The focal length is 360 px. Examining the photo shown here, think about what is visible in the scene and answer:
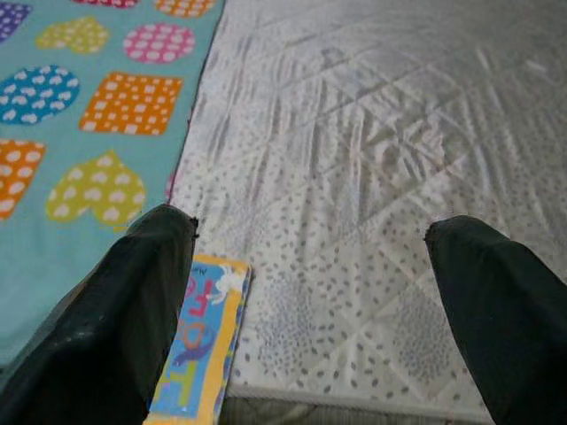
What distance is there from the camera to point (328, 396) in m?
0.355

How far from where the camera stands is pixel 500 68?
0.705 metres

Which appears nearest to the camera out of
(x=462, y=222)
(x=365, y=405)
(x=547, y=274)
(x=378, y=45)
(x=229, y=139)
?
(x=547, y=274)

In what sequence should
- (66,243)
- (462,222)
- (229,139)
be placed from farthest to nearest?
(229,139), (66,243), (462,222)

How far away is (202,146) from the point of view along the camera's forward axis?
0.526m

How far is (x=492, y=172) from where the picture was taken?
54.3 centimetres

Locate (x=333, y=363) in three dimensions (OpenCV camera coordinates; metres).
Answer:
(0.051, 0.159, 0.373)

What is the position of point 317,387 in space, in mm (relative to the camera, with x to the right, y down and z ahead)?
(33, 177, 360)

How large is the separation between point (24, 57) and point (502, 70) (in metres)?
0.857

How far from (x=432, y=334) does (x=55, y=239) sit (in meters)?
0.442

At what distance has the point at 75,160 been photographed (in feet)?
1.609

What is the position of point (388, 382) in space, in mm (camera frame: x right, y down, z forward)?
(105, 176, 367)

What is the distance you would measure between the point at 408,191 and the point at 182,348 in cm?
35.2

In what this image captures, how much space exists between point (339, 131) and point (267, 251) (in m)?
0.238

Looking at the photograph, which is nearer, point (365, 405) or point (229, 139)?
point (365, 405)

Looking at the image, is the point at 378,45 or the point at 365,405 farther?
the point at 378,45

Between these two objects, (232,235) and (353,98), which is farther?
(353,98)

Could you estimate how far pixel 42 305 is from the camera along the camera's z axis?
37.0cm

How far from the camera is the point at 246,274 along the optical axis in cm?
41.6

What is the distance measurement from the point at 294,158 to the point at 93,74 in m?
0.362

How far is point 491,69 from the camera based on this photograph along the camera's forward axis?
700mm

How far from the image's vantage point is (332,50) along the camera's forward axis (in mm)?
691

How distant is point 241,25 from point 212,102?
9.23 inches
